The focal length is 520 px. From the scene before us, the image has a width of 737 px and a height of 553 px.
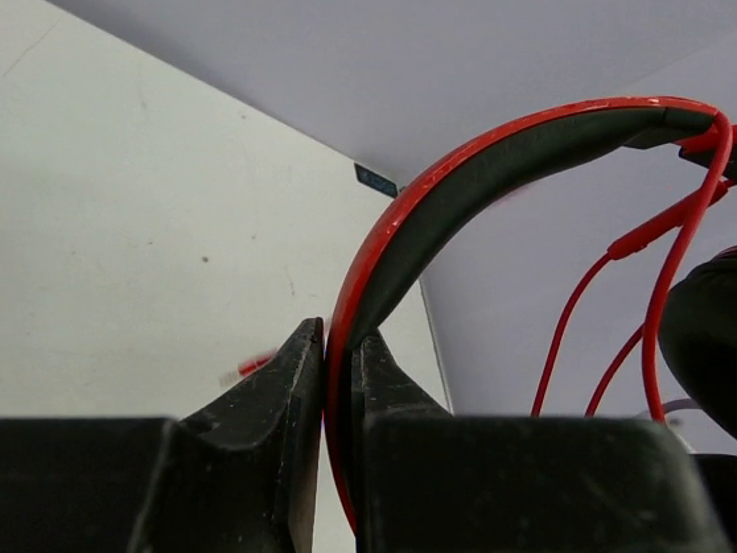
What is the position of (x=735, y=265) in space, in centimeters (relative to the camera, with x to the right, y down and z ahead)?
(10.8, -0.3, 15.3)

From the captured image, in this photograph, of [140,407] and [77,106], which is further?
[77,106]

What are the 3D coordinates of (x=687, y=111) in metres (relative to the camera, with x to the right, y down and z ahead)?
(0.080, -0.041, 0.130)

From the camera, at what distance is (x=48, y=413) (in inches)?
13.33

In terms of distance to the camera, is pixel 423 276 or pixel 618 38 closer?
pixel 618 38

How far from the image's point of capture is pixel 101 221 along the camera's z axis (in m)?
0.416

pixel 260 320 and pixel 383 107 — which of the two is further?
pixel 383 107

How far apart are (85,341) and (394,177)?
1.858 ft

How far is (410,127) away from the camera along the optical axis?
28.64 inches

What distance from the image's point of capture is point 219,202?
526mm

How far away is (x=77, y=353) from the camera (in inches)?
14.41

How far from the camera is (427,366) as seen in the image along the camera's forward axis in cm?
73.3

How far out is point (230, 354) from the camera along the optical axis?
47.3 centimetres

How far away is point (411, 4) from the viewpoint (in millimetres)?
536

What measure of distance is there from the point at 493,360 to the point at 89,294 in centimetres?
56.9

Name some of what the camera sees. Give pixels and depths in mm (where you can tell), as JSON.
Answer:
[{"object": "headband", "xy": [476, 178], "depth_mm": 121}, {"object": "thin red cord", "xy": [641, 231]}]

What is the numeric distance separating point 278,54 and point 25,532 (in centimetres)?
59.6

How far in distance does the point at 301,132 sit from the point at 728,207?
1.776 feet
